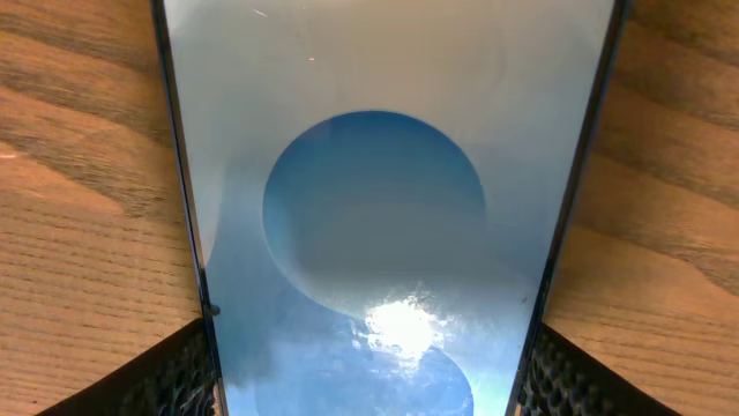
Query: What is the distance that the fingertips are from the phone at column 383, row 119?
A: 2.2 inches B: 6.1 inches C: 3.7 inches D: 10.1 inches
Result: A
